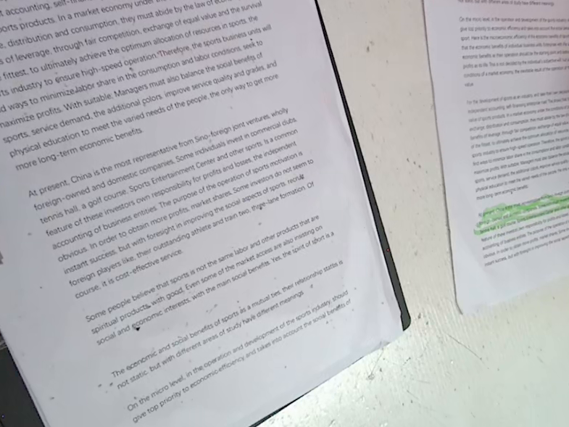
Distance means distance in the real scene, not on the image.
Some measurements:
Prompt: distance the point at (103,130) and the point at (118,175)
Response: I get 2.3 centimeters.

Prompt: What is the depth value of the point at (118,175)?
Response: 27.5 centimeters, roughly.

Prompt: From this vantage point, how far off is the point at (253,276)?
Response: Approximately 30.1 centimeters.

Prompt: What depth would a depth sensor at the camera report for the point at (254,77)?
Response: Roughly 29.9 centimeters from the viewpoint.

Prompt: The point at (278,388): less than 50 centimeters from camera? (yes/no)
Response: yes

